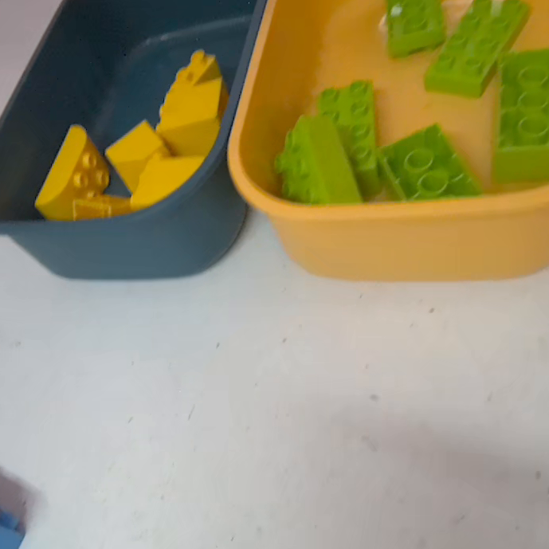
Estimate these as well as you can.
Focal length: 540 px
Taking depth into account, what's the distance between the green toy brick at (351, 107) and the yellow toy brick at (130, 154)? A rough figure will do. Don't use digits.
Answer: Thirteen centimetres.
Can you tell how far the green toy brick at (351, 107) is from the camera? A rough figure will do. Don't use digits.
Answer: Twenty-nine centimetres.
